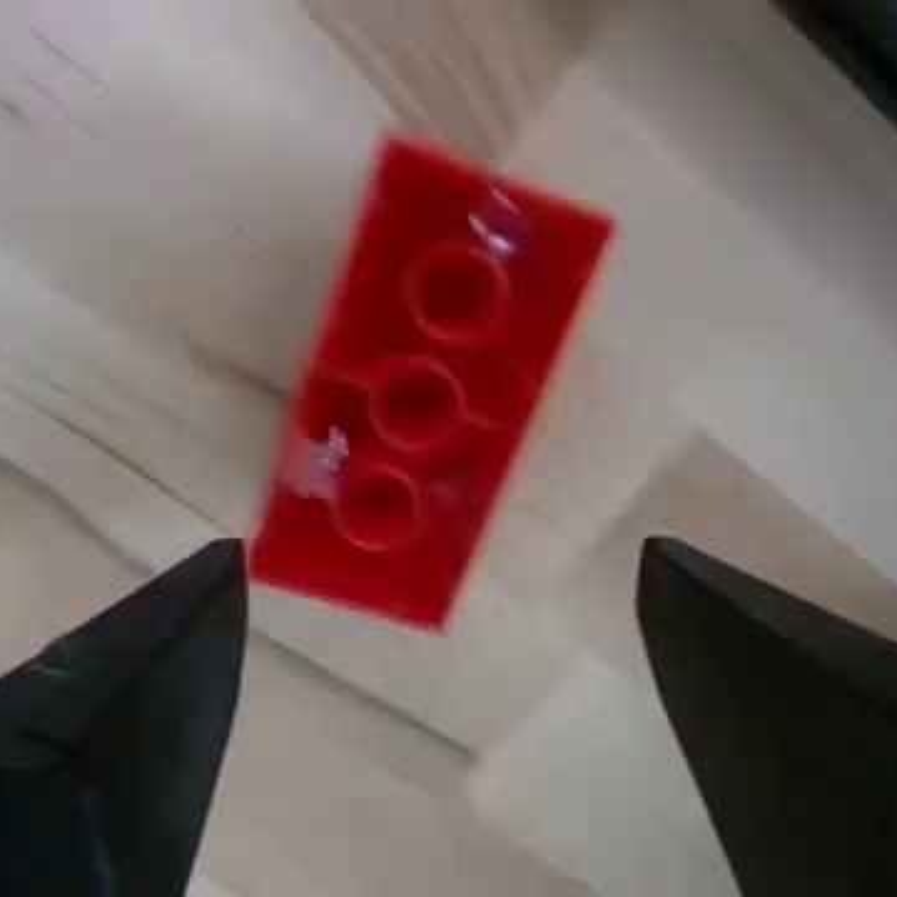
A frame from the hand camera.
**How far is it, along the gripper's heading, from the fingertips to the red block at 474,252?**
11 mm

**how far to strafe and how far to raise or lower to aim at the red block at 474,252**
Right 1 mm / up 42 mm

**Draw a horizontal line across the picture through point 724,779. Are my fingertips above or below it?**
Above

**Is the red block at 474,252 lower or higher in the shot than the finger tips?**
Higher

